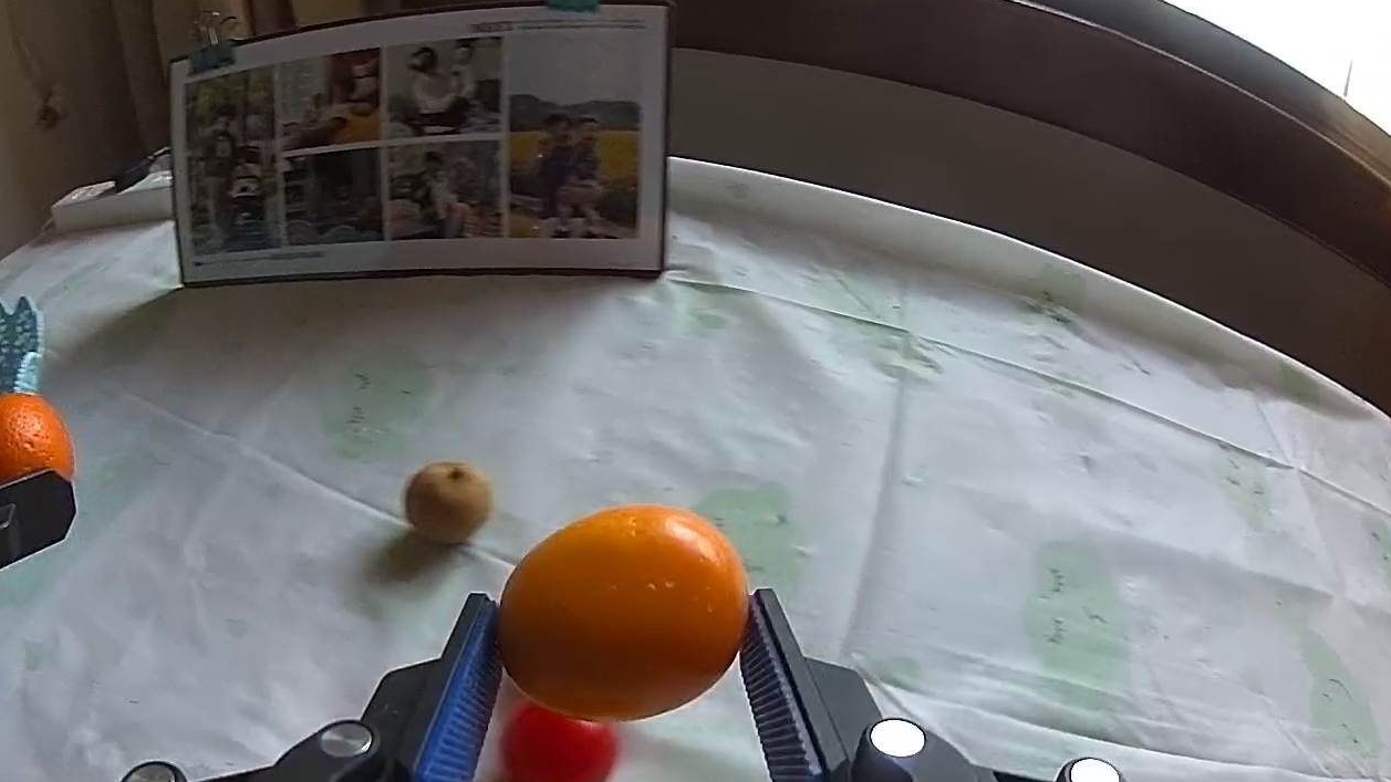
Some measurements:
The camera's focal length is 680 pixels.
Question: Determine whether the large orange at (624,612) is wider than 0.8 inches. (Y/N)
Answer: Y.

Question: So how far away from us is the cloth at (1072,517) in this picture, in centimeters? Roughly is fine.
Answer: Close to 22 centimeters.

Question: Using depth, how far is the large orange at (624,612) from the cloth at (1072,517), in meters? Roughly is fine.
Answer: Looks like 0.21 meters.

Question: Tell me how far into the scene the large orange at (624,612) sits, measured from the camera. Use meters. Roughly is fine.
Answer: Approximately 0.10 meters.

